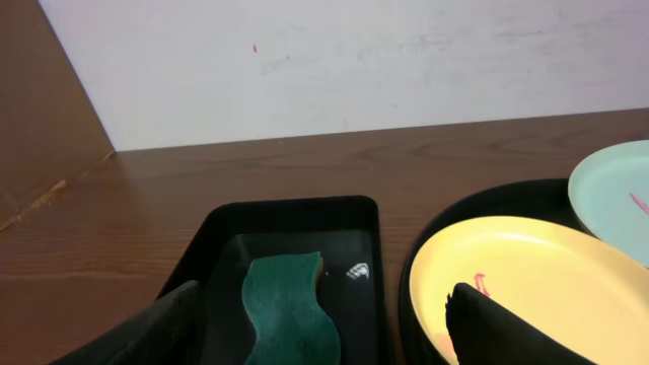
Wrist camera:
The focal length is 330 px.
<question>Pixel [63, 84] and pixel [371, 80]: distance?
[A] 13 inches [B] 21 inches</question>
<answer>B</answer>
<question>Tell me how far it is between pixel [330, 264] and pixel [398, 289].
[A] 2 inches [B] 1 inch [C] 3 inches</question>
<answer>C</answer>
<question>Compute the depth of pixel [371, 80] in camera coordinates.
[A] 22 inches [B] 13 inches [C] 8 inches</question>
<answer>A</answer>
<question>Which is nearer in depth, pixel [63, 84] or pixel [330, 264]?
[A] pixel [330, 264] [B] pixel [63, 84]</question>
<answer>A</answer>
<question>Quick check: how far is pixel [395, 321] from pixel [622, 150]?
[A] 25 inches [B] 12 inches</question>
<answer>B</answer>
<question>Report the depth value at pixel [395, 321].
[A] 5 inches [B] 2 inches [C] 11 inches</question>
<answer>C</answer>
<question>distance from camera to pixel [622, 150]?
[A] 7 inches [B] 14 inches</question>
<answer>B</answer>
